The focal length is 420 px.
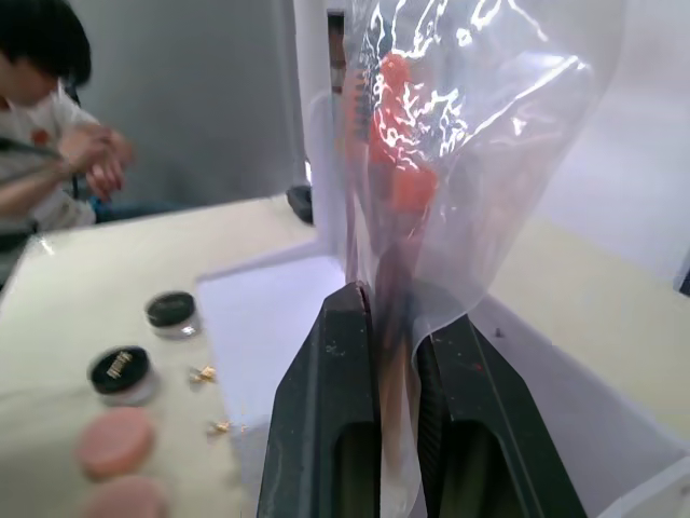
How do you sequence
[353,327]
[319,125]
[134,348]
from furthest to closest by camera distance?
1. [134,348]
2. [319,125]
3. [353,327]

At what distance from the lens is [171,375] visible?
0.408 metres

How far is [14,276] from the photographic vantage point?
0.577 metres

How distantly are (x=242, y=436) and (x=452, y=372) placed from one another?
18.1cm

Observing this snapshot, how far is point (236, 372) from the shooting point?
0.818 ft

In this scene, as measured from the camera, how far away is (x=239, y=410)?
226mm

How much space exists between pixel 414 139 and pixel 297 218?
2.093 feet

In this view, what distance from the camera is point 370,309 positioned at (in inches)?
3.00

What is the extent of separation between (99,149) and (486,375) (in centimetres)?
104.7

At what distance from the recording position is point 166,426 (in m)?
0.358

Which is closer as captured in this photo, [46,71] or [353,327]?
[353,327]

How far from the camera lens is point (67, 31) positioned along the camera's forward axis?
841 millimetres

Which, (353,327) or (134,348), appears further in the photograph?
(134,348)

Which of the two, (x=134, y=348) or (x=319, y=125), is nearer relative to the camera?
(x=319, y=125)

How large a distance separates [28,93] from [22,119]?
6.4 centimetres

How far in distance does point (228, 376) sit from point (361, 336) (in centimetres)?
20.3

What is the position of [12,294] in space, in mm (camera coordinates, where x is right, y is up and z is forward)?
(-427, -49, 534)

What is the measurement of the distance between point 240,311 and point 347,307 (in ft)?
0.788

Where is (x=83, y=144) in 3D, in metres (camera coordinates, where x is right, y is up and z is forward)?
(-0.564, 0.238, 0.897)

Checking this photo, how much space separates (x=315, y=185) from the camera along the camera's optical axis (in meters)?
0.339

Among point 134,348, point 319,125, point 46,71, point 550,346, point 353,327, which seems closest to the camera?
point 353,327

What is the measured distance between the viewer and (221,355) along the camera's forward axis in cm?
26.2

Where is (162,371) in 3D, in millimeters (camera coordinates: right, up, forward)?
(-180, -113, 411)
